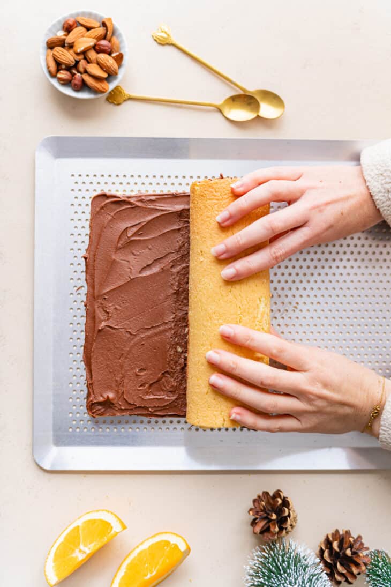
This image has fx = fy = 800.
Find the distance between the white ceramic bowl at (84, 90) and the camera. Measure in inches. Approx. 32.0 in.
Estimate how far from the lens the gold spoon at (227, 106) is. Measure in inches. Approx. 32.7 in.
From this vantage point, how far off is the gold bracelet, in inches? Approx. 30.7 in.
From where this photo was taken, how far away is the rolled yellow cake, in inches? Approx. 29.2 in.
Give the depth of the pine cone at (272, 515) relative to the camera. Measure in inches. Approx. 31.6 in.
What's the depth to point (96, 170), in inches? Approx. 32.4 in.
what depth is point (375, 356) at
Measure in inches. Approx. 32.6 in.
